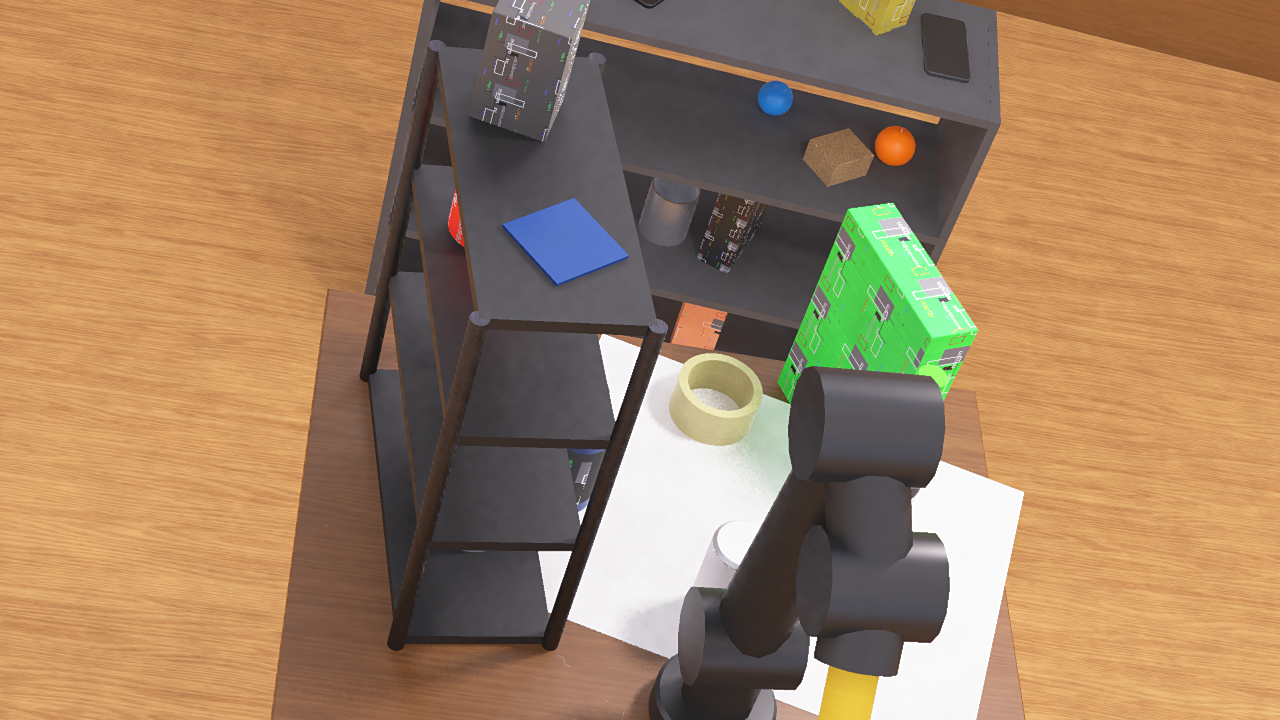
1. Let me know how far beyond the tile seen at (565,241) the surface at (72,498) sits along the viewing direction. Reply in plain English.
It's 1.45 m deeper.
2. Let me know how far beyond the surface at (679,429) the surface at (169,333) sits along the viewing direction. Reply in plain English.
It's 1.20 m deeper.
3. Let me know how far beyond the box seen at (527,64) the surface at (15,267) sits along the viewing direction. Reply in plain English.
It's 1.71 m deeper.
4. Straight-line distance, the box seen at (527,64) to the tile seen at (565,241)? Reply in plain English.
That's roughly 0.17 m.
